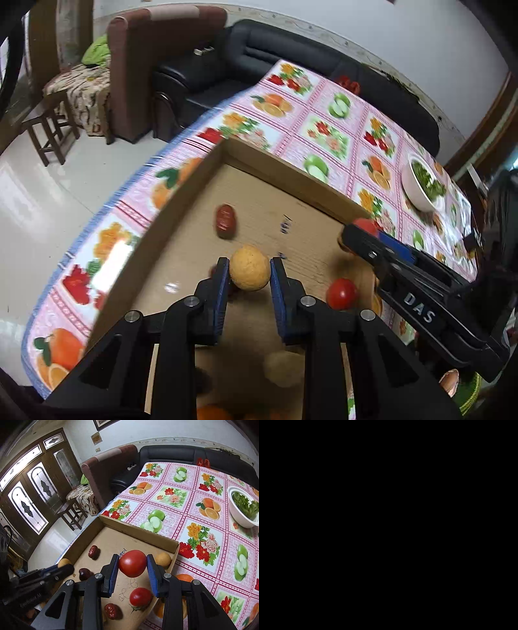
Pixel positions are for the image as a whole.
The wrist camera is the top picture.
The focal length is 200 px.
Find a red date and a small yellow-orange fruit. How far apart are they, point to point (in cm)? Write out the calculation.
Red date: pixel (225, 220), depth ≈ 17.8 cm
Small yellow-orange fruit: pixel (249, 268), depth ≈ 10.8 cm
Gap across the image ≈ 3.2 cm
Depth gap = 17.8 − 10.8 = 7.0 cm
Total distance = √(gap across the image² + depth gap²) = √(3.2² + 7.0²) = 7.7 cm
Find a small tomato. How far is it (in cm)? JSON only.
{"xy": [341, 293], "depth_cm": 16.3}
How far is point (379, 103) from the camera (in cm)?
99.0
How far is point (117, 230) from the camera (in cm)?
16.3
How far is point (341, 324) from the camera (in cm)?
6.4
